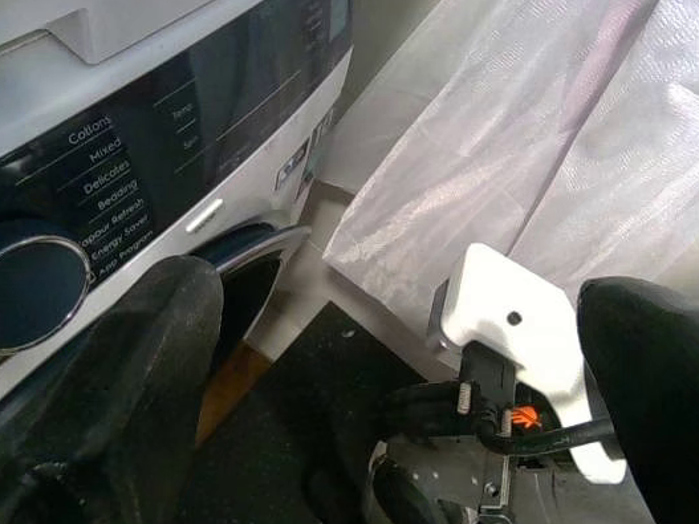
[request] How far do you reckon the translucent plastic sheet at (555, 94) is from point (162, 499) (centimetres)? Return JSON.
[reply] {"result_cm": 35.4}
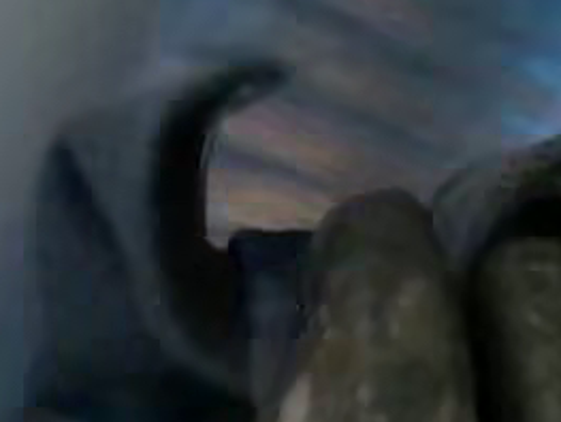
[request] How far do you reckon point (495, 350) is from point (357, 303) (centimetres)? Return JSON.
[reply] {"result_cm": 1.1}
